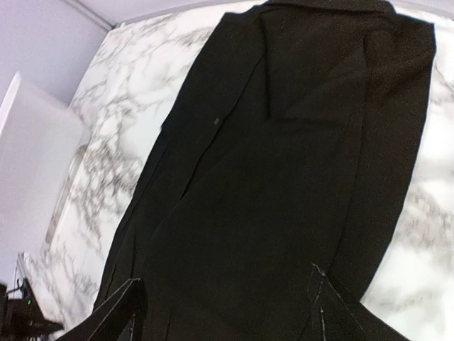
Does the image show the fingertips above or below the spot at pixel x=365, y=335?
In the image, the fingertips are above the spot at pixel x=365, y=335.

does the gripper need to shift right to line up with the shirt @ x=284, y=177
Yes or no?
yes

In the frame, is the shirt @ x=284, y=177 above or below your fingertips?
In the frame, the shirt @ x=284, y=177 is above the fingertips.

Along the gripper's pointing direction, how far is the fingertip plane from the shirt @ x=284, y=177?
11.3 cm or so.

